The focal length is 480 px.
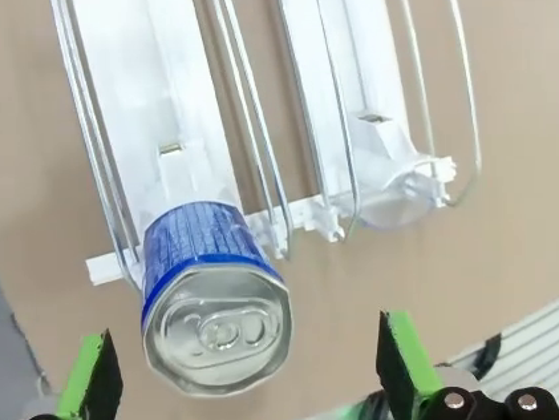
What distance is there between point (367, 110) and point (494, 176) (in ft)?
0.402

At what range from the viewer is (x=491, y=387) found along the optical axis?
594 millimetres

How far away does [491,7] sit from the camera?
0.304m

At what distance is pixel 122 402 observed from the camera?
0.311 m

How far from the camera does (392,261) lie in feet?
1.091

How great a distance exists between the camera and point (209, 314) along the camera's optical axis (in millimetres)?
153

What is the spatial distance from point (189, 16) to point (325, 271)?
0.601ft

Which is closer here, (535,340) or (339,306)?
(339,306)

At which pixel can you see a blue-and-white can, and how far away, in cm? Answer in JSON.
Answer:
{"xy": [215, 301], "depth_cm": 15.2}

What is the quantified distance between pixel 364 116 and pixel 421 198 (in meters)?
0.062

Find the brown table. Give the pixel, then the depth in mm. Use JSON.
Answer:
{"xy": [546, 57], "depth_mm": 326}

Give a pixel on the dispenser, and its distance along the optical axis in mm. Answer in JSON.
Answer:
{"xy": [149, 32], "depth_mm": 248}

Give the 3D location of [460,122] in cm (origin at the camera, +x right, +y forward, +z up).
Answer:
(12.8, 32.0, 5.9)

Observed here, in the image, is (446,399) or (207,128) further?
(207,128)

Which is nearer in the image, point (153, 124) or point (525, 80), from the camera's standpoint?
point (153, 124)

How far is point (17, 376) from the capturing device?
120.1cm

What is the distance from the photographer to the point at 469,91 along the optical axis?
1.035 feet

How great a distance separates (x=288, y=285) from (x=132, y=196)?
117 mm

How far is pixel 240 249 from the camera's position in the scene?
16.3 cm

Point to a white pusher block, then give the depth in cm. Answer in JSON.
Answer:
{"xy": [393, 170], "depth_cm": 24.7}

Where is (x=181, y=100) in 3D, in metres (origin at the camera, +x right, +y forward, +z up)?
(-0.055, 0.262, 0.061)
